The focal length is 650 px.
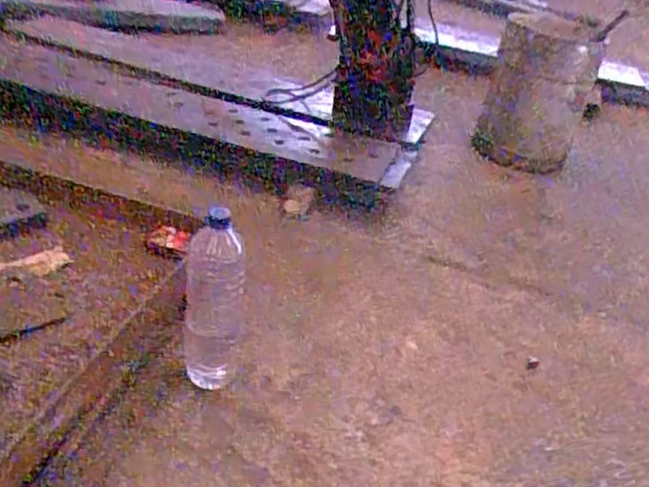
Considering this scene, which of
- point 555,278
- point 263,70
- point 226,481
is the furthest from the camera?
point 263,70

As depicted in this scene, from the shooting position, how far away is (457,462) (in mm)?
998

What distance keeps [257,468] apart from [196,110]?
94.8 centimetres

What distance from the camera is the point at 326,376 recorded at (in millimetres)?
1101

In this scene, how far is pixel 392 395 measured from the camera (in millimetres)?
1096

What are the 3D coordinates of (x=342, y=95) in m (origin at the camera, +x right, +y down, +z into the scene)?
(0.047, -0.376, 1.650)

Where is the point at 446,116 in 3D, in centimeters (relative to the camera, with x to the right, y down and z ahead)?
(35.0, -36.6, 186.2)

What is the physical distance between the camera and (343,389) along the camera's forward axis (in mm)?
1087

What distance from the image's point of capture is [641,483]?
1003mm

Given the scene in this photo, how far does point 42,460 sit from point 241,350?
0.341 m

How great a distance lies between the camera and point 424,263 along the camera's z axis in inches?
57.24

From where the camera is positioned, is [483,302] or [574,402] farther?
[483,302]

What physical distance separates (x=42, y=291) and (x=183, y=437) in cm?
33.4

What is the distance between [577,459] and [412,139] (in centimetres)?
91.4

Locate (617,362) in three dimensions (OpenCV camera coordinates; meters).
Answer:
(0.568, 0.230, 1.256)

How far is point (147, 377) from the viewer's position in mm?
1039

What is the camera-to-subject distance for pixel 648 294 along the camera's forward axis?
60.48 inches

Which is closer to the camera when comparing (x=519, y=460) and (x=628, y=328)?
(x=519, y=460)

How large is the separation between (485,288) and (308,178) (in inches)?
18.71

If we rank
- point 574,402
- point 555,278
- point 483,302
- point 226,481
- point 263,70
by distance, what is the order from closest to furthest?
1. point 226,481
2. point 574,402
3. point 483,302
4. point 555,278
5. point 263,70

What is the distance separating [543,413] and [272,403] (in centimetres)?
46.2

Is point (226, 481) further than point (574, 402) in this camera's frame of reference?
No

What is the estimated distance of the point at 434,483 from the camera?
96.4 cm
